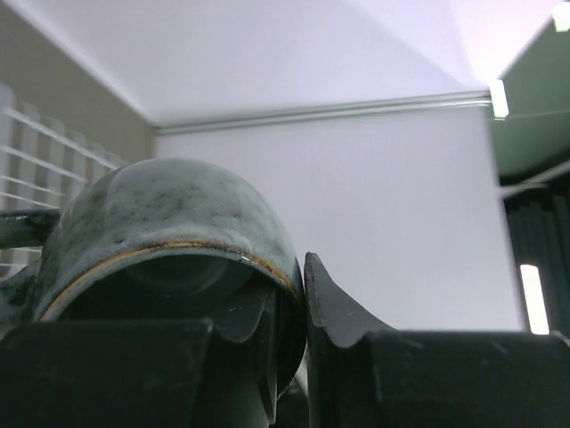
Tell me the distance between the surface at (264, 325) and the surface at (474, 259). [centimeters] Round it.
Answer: about 94 centimeters
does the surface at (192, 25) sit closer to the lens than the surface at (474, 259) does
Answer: yes
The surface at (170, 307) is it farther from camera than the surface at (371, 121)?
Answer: no
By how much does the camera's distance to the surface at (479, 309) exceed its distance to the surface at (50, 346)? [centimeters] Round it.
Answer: about 83 centimeters
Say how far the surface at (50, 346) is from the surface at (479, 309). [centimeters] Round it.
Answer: about 99 centimeters
